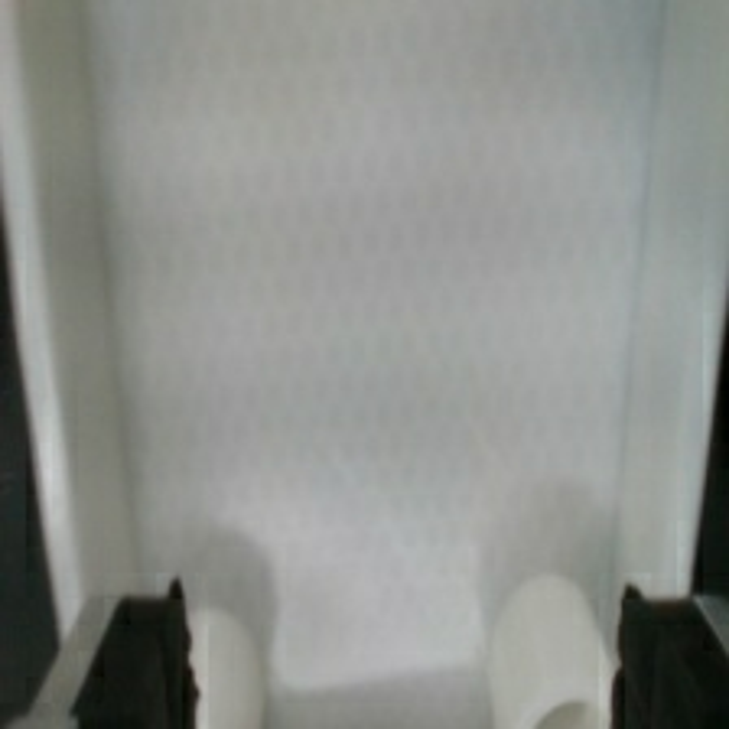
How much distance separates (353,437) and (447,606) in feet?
0.142

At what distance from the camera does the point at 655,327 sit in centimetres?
14.2

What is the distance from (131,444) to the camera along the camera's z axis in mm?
150

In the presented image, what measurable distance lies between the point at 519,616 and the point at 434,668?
28 mm

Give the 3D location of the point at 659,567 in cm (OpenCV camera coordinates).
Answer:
(8.6, 3.5, 15.4)

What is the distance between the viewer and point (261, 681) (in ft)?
0.535

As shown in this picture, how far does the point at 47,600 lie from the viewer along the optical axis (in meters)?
0.160

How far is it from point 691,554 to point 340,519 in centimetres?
10.4

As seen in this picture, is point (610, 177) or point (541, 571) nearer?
point (610, 177)

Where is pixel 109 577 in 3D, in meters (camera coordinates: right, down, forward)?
(-0.078, 0.037, 0.154)

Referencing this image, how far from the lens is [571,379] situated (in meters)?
0.145

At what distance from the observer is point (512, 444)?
14.8 cm

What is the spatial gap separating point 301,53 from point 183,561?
9.1 centimetres

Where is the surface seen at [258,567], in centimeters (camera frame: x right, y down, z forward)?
(-3.4, 3.6, 15.7)

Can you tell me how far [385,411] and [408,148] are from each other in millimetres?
42

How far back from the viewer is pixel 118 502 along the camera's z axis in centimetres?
15.3

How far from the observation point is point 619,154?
134 mm

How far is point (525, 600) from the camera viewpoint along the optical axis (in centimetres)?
15.7

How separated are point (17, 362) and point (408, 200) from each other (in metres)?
0.112

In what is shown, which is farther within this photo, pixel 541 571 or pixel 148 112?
pixel 541 571
